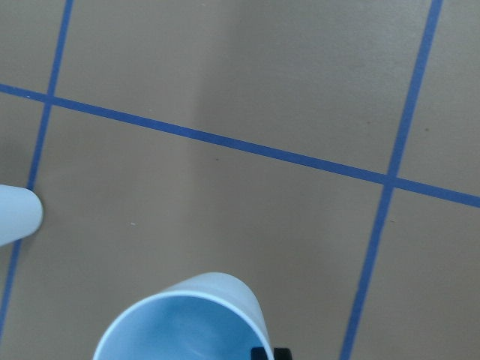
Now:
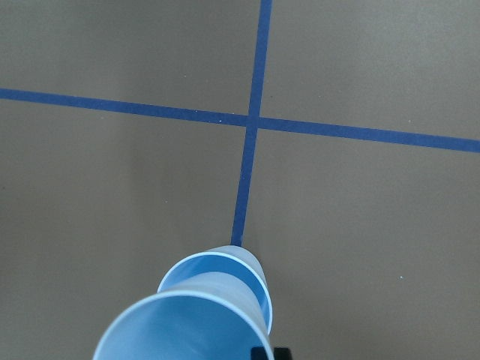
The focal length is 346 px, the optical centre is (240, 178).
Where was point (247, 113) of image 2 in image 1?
[46, 92]
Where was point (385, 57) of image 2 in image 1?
[140, 60]
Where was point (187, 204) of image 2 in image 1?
[1, 154]
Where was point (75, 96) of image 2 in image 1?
out of view
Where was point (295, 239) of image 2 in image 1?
[66, 187]
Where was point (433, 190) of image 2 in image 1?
[159, 161]
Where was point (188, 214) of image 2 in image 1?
[1, 161]
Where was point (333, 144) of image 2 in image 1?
[98, 120]
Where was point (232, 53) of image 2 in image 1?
[41, 47]
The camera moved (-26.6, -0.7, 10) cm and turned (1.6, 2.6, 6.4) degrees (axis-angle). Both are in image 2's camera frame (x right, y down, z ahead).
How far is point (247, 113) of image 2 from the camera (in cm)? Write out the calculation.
Match in image 1: (46, 92)
Lens distortion: small
Without the rotation = (46, 92) rotated by (-1.6, -2.6, -6.4) degrees = (18, 123)
Parallax in x = 18 - 247 = -229 px
Pixels from centre = 18 - 240 = -222 px
Depth = (focal length · move right - pixels from centre · move ahead) / parallax = (346 · (-26.6) - (-222) · 10) / (-229) = (-9203.6 - (-2220)) / (-229) = -6983.6 / (-229) = 30.5 cm
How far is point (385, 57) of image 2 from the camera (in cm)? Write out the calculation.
Match in image 1: (140, 60)
Lens distortion: small
Without the rotation = (140, 60) rotated by (-1.6, -2.6, -6.4) degrees = (112, 82)
Parallax in x = 112 - 385 = -273 px
Pixels from centre = 112 - 240 = -128 px
Depth = (focal length · move right - pixels from centre · move ahead) / parallax = (346 · (-26.6) - (-128) · 10) / (-273) = (-9203.6 - (-1280)) / (-273) = -7923.6 / (-273) = 29.0 cm
